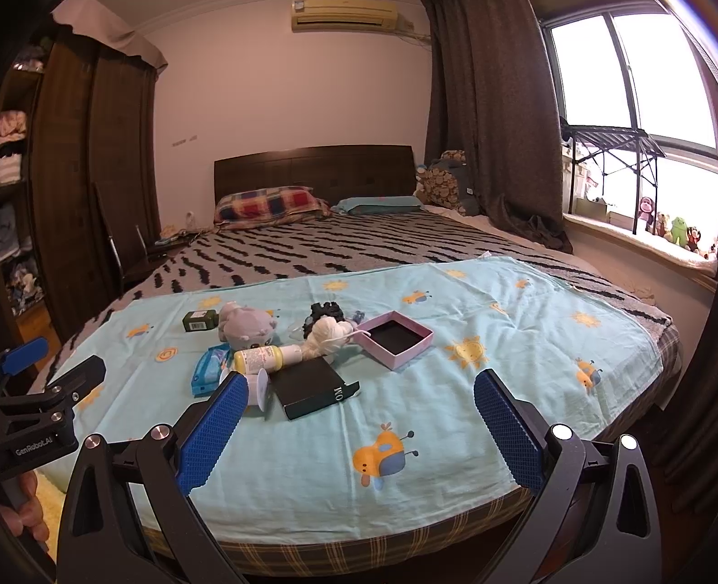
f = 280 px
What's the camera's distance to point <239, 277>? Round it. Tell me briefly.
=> 73 centimetres.
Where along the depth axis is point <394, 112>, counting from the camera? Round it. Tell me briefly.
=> Around 183 centimetres.
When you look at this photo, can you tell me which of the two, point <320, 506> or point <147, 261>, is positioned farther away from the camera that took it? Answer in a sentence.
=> Point <147, 261>, it's more distant.
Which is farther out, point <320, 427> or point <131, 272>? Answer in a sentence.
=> Point <131, 272> is the farther one.
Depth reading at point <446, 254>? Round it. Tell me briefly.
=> Estimated at 84 centimetres.
